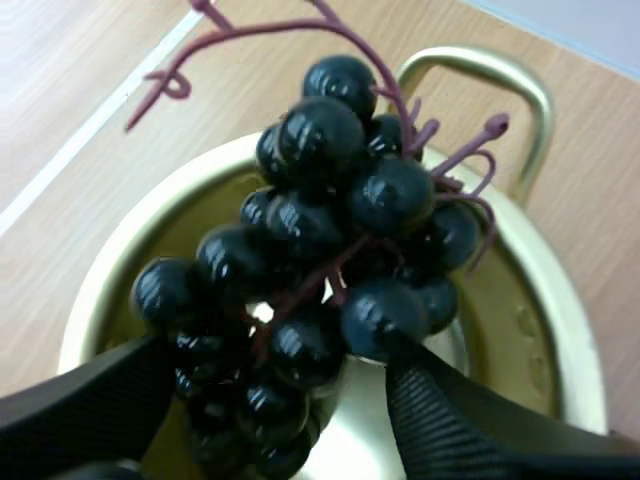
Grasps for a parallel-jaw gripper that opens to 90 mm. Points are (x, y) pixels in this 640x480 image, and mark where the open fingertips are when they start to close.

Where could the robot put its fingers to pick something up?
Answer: [[453, 156], [503, 94]]

